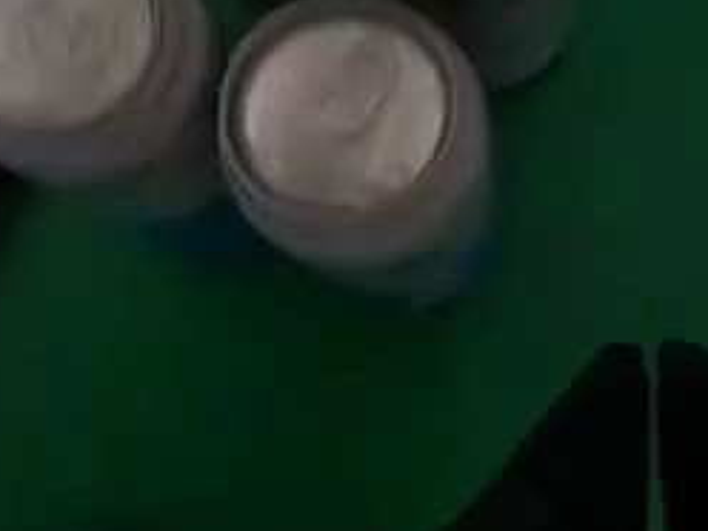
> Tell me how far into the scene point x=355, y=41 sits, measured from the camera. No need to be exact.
9 inches.
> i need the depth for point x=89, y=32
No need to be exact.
9 inches.
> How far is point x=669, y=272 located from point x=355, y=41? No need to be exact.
6 inches.
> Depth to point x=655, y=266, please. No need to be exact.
13 inches.
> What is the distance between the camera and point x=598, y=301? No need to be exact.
13 inches.
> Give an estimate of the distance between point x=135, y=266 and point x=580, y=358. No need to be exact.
6 inches.
